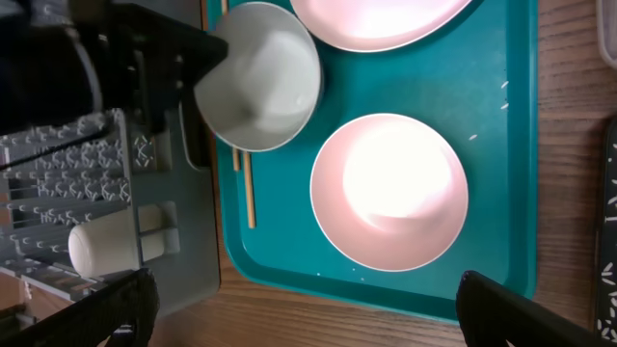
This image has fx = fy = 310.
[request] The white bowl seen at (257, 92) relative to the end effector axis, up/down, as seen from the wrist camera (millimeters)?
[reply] 12 mm up
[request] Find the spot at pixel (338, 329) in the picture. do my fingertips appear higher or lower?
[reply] higher
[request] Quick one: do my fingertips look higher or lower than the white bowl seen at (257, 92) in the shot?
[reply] lower
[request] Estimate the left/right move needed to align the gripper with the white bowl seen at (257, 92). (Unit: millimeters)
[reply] 52 mm to the left
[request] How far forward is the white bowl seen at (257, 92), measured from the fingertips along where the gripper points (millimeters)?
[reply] about 260 mm
